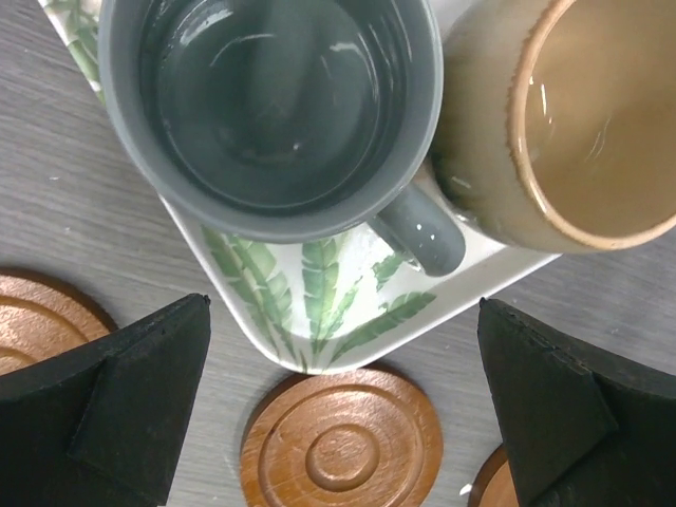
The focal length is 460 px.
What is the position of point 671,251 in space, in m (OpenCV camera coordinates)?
(0.197, -0.001, 0.262)

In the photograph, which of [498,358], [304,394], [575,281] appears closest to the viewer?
[498,358]

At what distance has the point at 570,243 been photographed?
14.4cm

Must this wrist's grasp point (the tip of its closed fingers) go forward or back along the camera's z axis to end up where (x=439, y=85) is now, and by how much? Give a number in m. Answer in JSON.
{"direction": "back", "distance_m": 0.024}

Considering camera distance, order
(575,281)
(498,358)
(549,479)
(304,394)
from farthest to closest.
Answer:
(575,281)
(304,394)
(498,358)
(549,479)

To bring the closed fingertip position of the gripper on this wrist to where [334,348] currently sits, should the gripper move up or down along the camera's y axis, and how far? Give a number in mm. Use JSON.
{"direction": "down", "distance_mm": 28}

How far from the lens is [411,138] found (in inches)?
5.10

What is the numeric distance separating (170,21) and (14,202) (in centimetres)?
12.2

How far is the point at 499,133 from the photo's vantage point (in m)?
0.133

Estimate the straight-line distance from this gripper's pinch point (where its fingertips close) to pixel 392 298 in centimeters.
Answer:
8.7

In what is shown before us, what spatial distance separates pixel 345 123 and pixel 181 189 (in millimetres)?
57

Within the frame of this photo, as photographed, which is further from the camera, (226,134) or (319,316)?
(319,316)

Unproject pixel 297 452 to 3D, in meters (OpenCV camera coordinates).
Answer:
(-0.021, 0.103, 0.235)

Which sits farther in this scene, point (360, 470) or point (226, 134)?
point (360, 470)

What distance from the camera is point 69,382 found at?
80 mm

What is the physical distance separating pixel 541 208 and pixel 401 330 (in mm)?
106

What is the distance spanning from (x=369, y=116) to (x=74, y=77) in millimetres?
132

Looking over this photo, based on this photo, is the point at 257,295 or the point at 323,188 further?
the point at 257,295

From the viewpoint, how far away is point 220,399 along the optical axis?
0.757ft

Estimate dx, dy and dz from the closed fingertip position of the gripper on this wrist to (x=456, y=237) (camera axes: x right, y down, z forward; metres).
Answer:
(0.037, -0.024, 0.000)

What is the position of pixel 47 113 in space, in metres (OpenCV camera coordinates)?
(-0.121, -0.058, 0.191)

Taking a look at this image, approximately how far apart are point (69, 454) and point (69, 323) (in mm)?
143

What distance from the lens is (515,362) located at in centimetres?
11.6

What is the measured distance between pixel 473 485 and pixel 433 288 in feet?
0.429

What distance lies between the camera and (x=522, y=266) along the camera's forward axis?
0.228 meters

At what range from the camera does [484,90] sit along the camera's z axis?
0.136 m

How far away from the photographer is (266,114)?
0.493 ft
